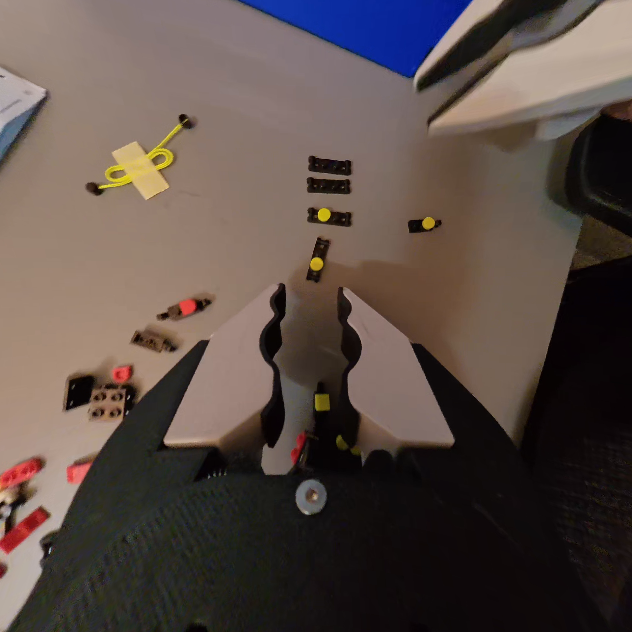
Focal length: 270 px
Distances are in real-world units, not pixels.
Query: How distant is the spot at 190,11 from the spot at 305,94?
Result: Approximately 89 millimetres.
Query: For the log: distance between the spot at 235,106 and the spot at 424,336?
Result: About 196 millimetres, straight-line.
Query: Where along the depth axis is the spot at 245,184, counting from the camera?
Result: It's about 169 millimetres away.
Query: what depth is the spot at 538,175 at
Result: The spot at 538,175 sits about 205 millimetres away.
